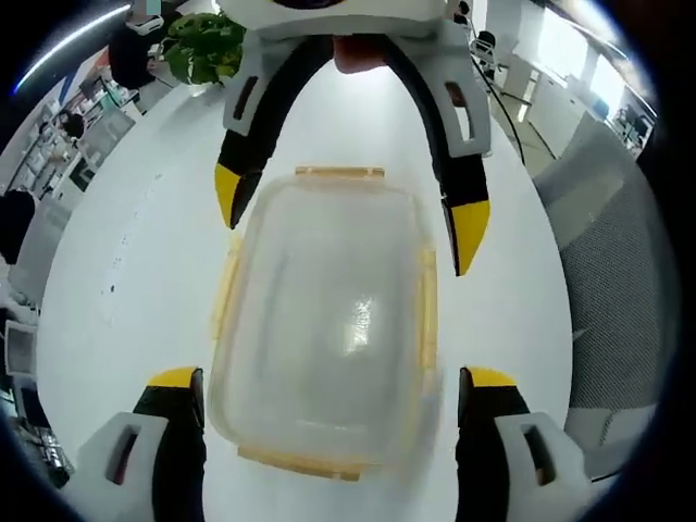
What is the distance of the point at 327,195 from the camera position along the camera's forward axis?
0.785ft

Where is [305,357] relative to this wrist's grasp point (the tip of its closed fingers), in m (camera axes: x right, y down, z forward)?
(-0.027, 0.025, 0.049)

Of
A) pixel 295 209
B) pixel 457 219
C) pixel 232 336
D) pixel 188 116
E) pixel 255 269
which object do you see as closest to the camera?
pixel 457 219

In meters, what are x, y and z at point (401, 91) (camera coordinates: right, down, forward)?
(0.118, -0.337, 0.347)

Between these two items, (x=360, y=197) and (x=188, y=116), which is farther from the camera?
(x=188, y=116)

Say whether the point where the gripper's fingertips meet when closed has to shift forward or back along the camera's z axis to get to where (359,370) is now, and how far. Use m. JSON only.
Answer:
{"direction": "forward", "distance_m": 0.042}

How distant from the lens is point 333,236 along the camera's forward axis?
217 mm

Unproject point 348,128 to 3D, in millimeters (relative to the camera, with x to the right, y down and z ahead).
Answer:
(10, -195, 293)

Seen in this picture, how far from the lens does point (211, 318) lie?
192 mm

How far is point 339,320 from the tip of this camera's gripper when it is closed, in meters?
0.060

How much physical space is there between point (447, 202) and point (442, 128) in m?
0.036

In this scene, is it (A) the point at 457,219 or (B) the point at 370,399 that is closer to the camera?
(A) the point at 457,219

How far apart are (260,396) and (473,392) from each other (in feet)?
0.529

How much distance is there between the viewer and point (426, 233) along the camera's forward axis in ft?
0.693

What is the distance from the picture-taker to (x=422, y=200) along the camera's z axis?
8.99 inches

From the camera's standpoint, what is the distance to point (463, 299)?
18.2 centimetres

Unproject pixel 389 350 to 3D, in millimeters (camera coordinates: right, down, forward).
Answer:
(38, 69, 170)

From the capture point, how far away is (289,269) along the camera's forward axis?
206mm

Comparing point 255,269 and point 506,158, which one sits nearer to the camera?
point 255,269

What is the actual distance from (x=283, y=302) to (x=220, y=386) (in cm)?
10.0

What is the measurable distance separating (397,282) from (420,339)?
5.3 centimetres

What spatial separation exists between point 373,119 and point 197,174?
286 mm

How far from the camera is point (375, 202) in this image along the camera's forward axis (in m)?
0.231

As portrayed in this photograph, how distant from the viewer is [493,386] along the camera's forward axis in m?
0.071

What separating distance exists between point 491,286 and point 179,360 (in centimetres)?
31.3

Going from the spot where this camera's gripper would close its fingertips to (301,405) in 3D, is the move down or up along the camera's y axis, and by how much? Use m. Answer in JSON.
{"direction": "down", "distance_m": 0.062}

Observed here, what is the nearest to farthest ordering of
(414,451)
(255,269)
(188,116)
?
1. (414,451)
2. (255,269)
3. (188,116)
